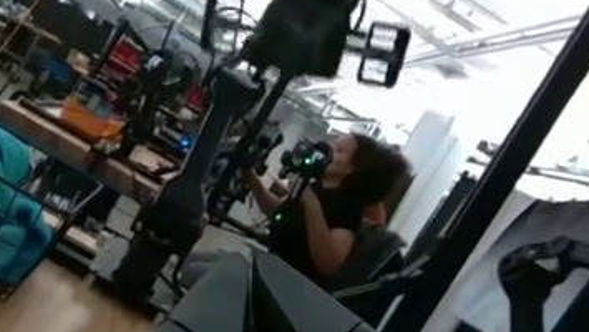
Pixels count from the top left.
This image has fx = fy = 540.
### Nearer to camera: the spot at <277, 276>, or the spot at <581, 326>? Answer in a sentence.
The spot at <277, 276> and the spot at <581, 326> differ in depth, and the closer of them is the spot at <277, 276>.

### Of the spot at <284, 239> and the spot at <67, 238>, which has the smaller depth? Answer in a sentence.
In the comparison between the spot at <284, 239> and the spot at <67, 238>, the closer to the camera is the spot at <67, 238>.

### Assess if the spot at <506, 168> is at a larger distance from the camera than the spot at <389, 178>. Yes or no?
No

